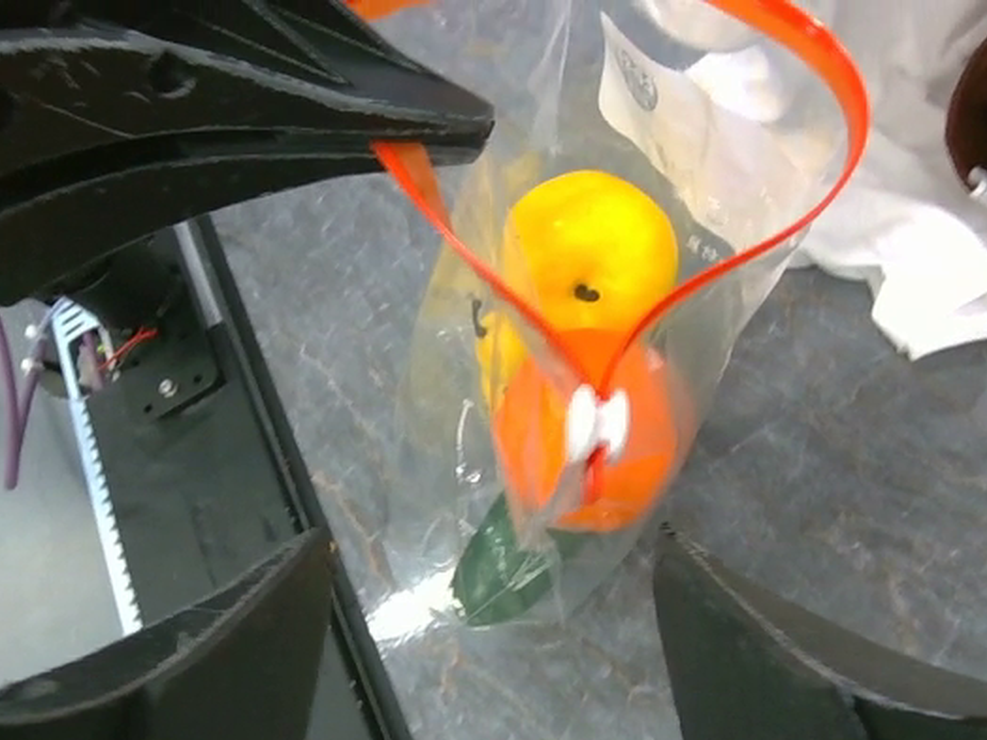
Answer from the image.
The straight-line distance between the gripper tips and the white slider @ 590,424 is 0.033m.
